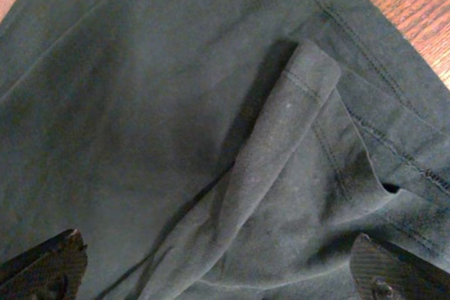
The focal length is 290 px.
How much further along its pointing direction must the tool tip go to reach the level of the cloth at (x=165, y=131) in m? Approximately 0.140m.
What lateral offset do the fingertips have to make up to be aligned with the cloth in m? Left by 0.044m.
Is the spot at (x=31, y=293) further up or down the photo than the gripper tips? Down.
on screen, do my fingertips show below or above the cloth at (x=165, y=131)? Below.
